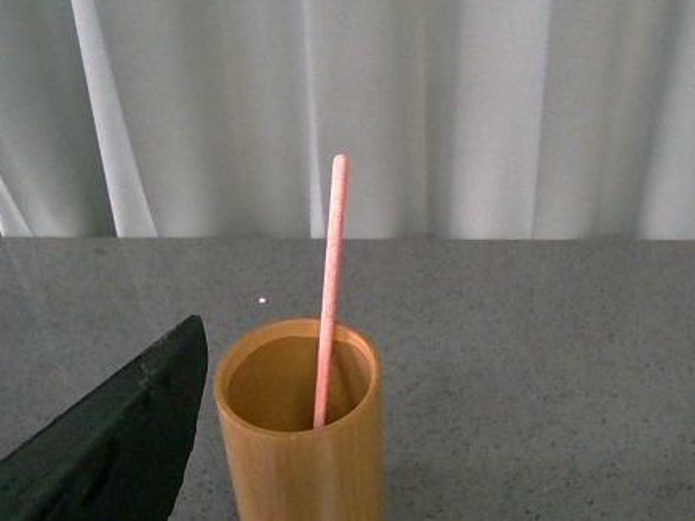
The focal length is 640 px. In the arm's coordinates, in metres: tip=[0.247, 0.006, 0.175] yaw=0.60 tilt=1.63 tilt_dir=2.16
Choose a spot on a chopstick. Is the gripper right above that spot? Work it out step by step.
Chopstick: at (329, 282)
Where the gripper would land: below the picture
Error right in the picture ≈ -0.047 m
Error up in the picture ≈ 0.188 m
Picture right, in the arm's axes = (cos(yaw), sin(yaw)) = (cos(0.60), sin(0.60)) = (0.825, 0.565)
Picture up, in the arm's axes = (-sin(yaw), cos(yaw)) = (-0.565, 0.825)
Move = error right × picture right + error up × picture up = -0.047 × (0.825, 0.565) + 0.188 × (-0.565, 0.825) = (-0.145, 0.129) m
Goal = tip + move = (0.247, 0.006) + (-0.145, 0.129) = (0.102, 0.135) m
Distance to move = √((-0.145)² + 0.129²) = 0.194 m
Lined up (within 0.02 m)? 0.194 ≥ 0.02, so no
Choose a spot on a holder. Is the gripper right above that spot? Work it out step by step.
Holder: at (299, 440)
Where the gripper would land: below the picture
Error right in the picture ≈ -0.056 m
Error up in the picture ≈ 0.118 m
Picture right, in the arm's axes = (cos(yaw), sin(yaw)) = (cos(0.60), sin(0.60)) = (0.825, 0.565)
Picture up, in the arm's axes = (-sin(yaw), cos(yaw)) = (-0.565, 0.825)
Move = error right × picture right + error up × picture up = -0.056 × (0.825, 0.565) + 0.118 × (-0.565, 0.825) = (-0.113, 0.066) m
Goal = tip + move = (0.247, 0.006) + (-0.113, 0.066) = (0.134, 0.072) m
Distance to move = √((-0.113)² + 0.066²) = 0.131 m
Lined up (within 0.02 m)? 0.131 ≥ 0.02, so no
